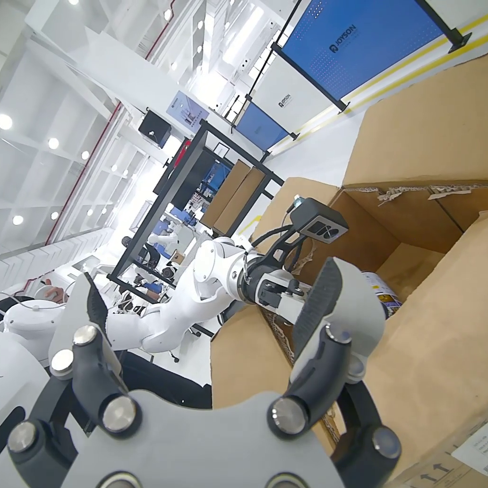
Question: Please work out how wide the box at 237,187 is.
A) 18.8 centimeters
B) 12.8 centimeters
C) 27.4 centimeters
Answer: B

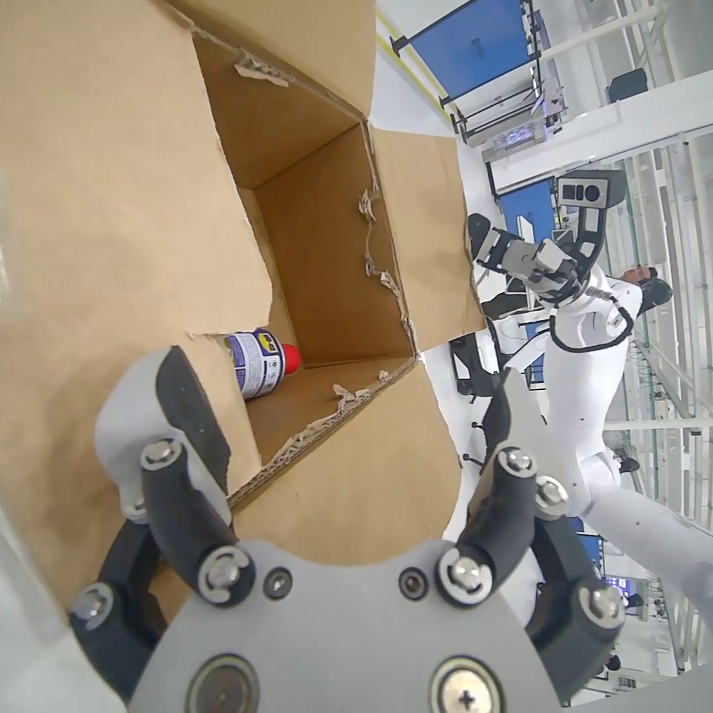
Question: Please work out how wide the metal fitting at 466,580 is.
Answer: 1.0 centimeters

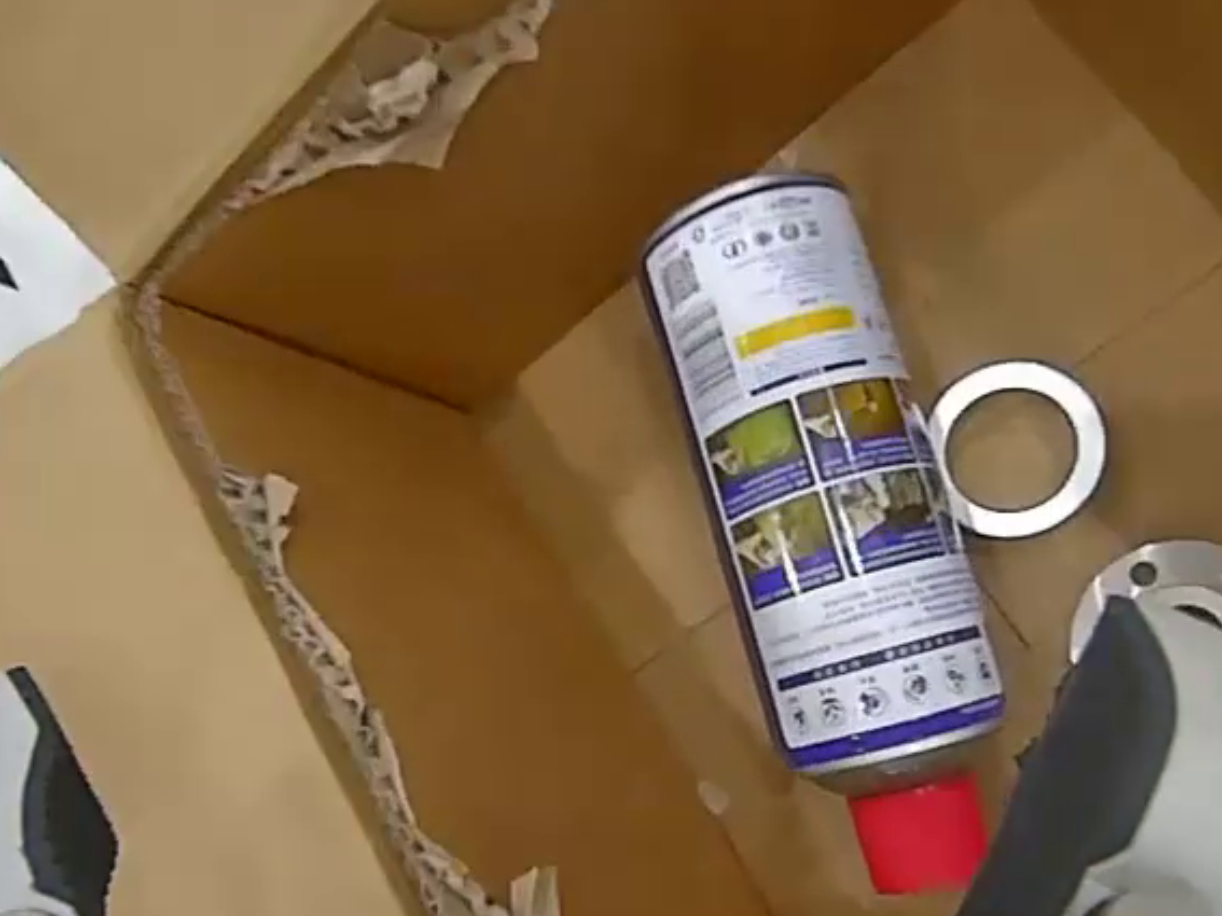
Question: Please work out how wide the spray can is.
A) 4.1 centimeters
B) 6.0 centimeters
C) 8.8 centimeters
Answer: B

